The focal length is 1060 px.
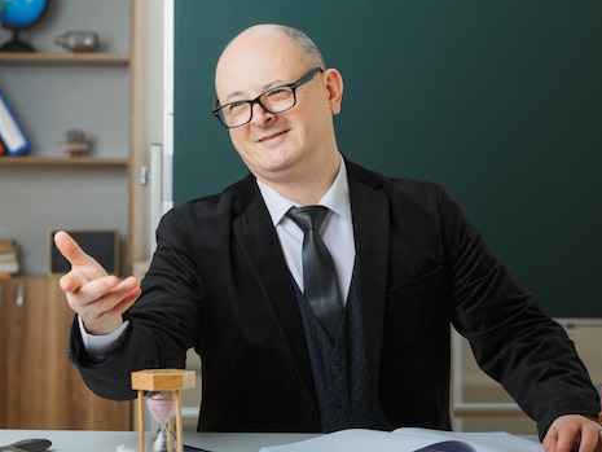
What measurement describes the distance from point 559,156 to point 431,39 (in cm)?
53

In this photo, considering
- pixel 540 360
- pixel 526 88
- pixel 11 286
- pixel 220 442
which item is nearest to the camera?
pixel 220 442

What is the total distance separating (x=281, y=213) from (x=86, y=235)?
2.16 m

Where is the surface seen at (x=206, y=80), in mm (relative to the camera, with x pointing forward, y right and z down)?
(3151, -282, -432)

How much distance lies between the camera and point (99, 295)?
142cm

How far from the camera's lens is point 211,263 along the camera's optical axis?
2197 millimetres

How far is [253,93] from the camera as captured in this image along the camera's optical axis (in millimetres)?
2206

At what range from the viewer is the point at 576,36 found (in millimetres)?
3194

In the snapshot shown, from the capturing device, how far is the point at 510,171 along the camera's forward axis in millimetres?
3193

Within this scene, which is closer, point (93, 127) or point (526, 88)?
point (526, 88)

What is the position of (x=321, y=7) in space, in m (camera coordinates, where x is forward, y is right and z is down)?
(3.17, 0.06, -0.66)

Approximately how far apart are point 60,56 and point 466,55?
1757 mm

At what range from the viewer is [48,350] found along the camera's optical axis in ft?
13.0

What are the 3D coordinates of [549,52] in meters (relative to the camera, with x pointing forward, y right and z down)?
(3.19, 0.75, -0.53)

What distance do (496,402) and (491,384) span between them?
0.08 metres

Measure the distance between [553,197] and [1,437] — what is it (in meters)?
2.00

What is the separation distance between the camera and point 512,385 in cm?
201

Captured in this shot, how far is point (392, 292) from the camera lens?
219 cm

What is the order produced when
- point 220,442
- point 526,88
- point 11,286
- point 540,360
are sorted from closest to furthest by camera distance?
point 220,442
point 540,360
point 526,88
point 11,286

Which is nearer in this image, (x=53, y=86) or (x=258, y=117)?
(x=258, y=117)

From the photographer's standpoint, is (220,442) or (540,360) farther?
(540,360)

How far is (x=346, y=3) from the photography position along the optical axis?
3178 mm

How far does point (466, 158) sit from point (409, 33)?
0.42m
